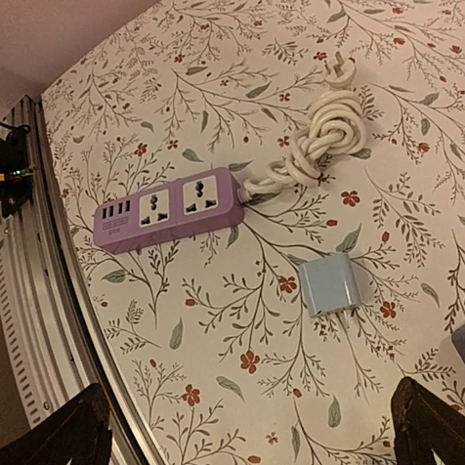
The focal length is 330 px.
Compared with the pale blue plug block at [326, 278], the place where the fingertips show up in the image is lower.
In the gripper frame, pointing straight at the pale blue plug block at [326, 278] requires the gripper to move down.
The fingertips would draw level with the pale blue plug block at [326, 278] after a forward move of 15 centimetres.
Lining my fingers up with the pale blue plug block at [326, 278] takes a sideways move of 6 centimetres to the right.
